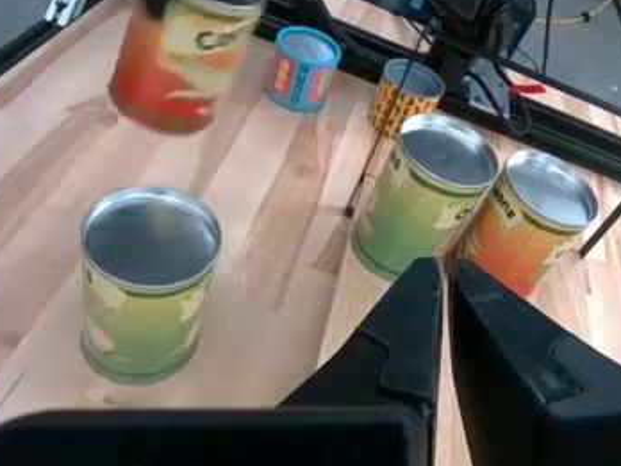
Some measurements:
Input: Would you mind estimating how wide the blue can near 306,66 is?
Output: ~54mm.
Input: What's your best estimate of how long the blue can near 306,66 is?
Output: ~82mm.
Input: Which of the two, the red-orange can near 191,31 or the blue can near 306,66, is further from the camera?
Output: The blue can.
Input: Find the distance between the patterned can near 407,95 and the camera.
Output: ~561mm.
